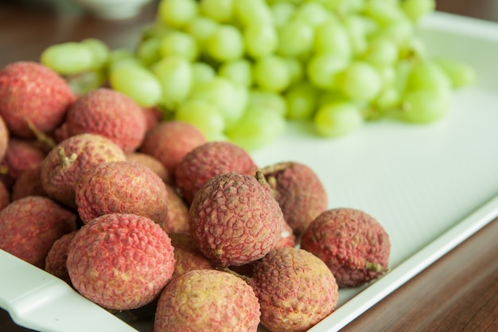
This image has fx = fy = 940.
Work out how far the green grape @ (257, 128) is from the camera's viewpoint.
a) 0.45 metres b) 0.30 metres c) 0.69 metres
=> a
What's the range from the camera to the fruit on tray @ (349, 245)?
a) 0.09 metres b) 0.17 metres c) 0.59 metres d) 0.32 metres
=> d
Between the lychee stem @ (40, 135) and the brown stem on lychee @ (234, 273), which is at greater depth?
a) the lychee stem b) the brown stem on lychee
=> a
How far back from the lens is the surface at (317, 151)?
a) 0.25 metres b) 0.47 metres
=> b
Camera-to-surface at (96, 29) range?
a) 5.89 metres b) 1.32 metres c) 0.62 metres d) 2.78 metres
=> c
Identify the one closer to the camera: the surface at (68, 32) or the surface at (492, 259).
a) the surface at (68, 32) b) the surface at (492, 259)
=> b
